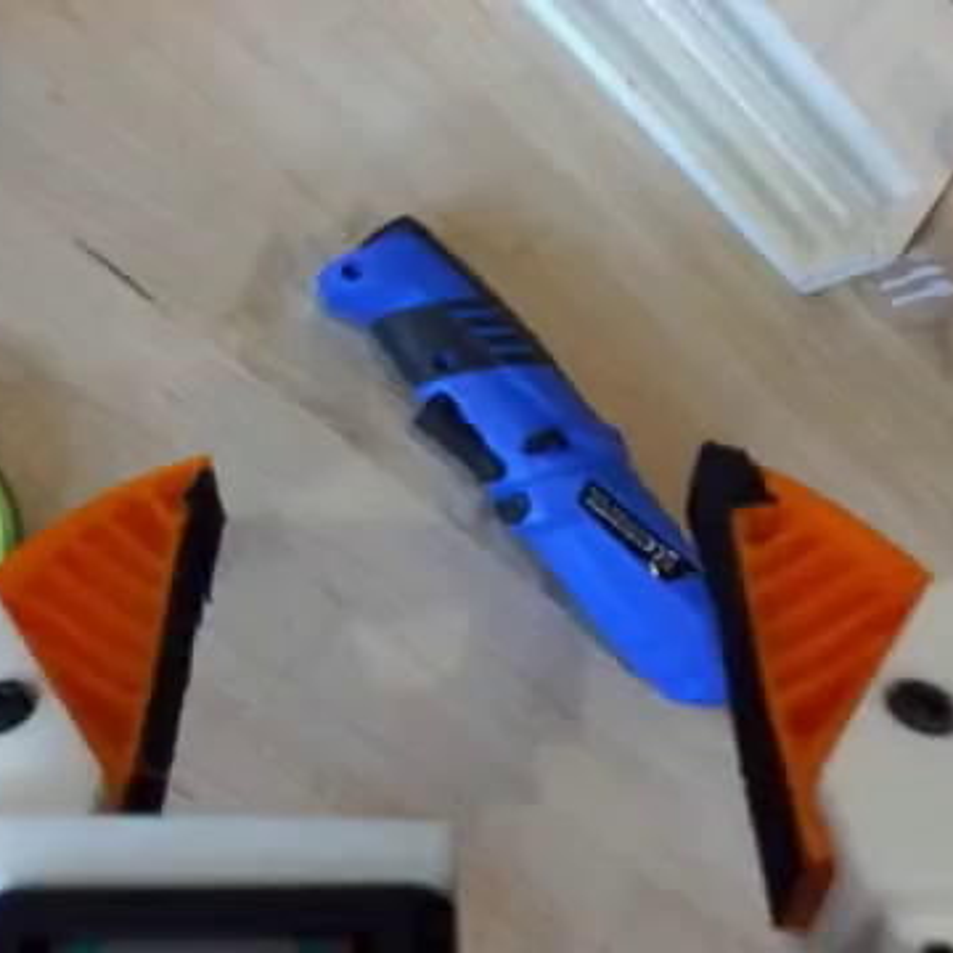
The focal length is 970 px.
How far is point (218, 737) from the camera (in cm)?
32.2
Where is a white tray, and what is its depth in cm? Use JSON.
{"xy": [774, 107], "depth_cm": 39.8}
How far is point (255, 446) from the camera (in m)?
0.340
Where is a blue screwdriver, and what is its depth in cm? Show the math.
Pixel: (536, 491)
Opposite edges: (494, 509), (600, 417)
Apparent span = sqrt((600 - 494)^2 + (509 - 417)^2) = 140 px
Physical span: about 5.0 cm
Distance from the camera = focal length * physical span / apparent span = 970 * 5.0 / 140 = 34.6 cm
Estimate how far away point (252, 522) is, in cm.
33.6
